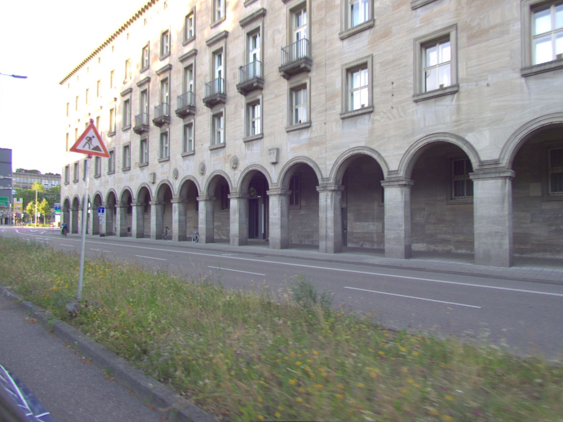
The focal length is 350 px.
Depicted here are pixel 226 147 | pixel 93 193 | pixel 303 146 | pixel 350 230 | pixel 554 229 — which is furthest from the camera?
pixel 93 193

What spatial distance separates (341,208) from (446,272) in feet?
22.1

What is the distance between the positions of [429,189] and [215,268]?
36.7ft

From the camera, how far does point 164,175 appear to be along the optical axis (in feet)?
94.5

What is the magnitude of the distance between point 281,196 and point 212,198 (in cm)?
718

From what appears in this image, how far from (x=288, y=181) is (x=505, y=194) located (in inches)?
427

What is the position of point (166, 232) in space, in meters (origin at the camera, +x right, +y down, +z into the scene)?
(-11.45, 2.14, 35.34)

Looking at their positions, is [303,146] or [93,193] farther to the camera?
[93,193]

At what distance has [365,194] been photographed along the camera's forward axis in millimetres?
19723

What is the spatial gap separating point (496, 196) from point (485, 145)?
1.85 metres

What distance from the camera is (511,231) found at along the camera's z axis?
472 inches

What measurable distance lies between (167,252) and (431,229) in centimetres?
1425

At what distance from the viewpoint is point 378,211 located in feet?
63.0

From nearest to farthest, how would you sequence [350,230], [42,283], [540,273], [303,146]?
[42,283] → [540,273] → [303,146] → [350,230]

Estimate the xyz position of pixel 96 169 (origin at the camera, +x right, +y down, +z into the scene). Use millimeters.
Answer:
(-20493, -4475, 39615)

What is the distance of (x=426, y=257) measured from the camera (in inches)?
600

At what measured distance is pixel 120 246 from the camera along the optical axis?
81.9 ft

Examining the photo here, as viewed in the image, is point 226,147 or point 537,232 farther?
point 226,147

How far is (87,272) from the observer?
28.2ft

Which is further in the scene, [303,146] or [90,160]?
[90,160]

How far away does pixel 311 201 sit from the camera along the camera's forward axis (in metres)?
22.5

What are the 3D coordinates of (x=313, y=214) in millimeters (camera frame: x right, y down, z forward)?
(2050, 228, 22320)

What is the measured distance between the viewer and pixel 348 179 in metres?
20.6
